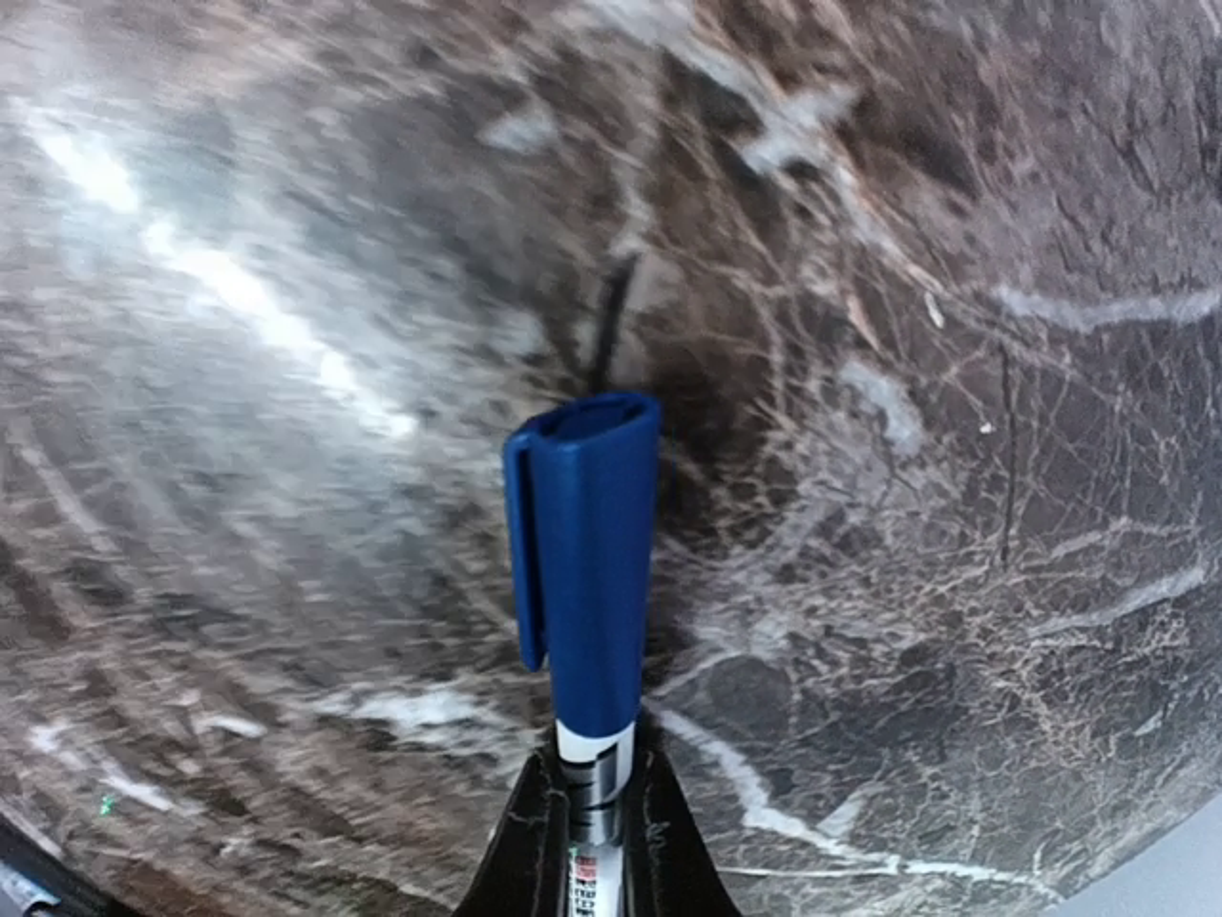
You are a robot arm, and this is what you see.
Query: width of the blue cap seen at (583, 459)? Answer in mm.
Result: 14 mm.
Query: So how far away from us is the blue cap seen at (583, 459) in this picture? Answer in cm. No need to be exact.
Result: 6 cm.
